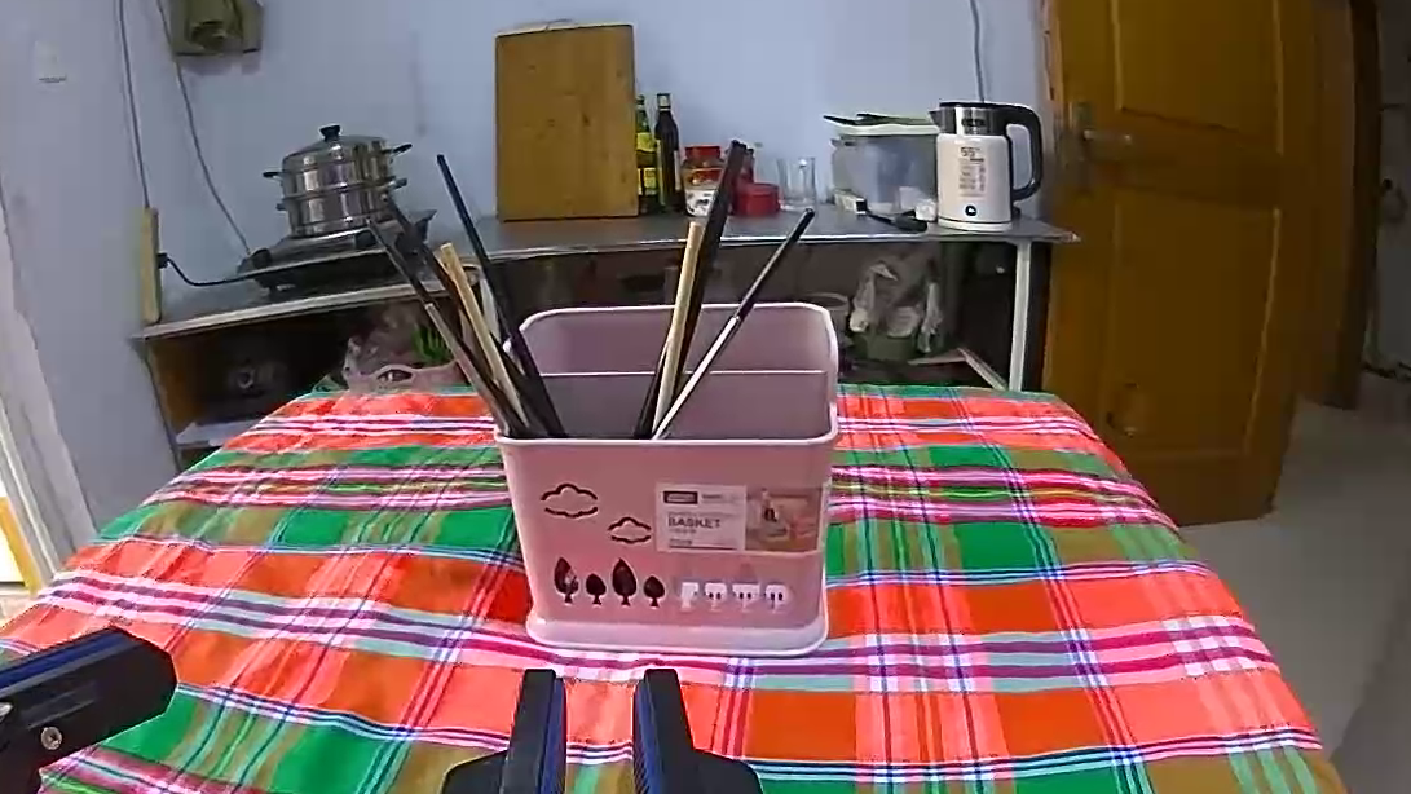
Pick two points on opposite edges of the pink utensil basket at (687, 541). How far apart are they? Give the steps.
Actual size ≈ 13.9 cm
Opposite edges: (507, 479), (828, 479)
Size in pixels = 828 − 507 = 321 px
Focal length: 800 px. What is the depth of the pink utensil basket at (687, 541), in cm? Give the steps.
Depth = focal length × actual size / size in pixels = 800 × 13.9 / 321 = 34.6 cm
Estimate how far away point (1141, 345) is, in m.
1.421
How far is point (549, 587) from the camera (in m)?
0.380
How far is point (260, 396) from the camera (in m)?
1.606
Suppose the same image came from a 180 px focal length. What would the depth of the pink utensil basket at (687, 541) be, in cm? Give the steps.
Depth = focal length × actual size / size in pixels = 180 × 13.9 / 321 = 7.8 cm
